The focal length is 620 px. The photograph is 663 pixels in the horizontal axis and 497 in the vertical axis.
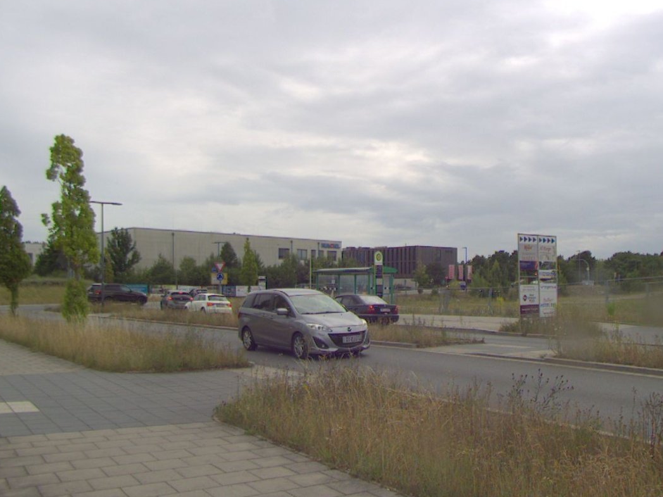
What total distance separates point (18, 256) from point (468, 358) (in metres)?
22.7

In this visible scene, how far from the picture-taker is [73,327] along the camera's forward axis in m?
16.6

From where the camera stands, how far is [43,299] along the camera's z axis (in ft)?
139

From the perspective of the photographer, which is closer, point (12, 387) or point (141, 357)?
point (12, 387)

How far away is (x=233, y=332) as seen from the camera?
17.5 m

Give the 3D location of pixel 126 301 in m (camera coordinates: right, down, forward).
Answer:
(-13.68, 3.50, 42.36)

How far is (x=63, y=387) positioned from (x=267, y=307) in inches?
253

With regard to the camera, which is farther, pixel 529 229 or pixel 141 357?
pixel 529 229

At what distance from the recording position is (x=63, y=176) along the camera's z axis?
19.4 m

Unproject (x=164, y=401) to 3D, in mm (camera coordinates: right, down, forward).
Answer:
(-2321, 2064, 8729)

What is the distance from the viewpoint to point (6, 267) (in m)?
27.9

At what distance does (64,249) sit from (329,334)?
897 cm

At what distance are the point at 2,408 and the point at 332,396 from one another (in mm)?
4079

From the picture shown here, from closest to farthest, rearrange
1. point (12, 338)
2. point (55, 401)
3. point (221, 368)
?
point (55, 401), point (221, 368), point (12, 338)

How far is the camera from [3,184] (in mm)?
28799

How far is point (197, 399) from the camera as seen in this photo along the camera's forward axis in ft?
29.4

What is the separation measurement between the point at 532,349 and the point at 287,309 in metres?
5.92

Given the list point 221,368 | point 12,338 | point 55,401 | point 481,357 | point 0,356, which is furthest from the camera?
point 12,338

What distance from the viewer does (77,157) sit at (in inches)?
775

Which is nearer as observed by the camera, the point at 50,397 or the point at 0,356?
the point at 50,397

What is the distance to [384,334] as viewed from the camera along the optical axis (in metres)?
17.5

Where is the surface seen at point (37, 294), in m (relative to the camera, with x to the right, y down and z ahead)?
(-23.48, 3.59, 51.16)

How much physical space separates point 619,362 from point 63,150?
54.7 ft
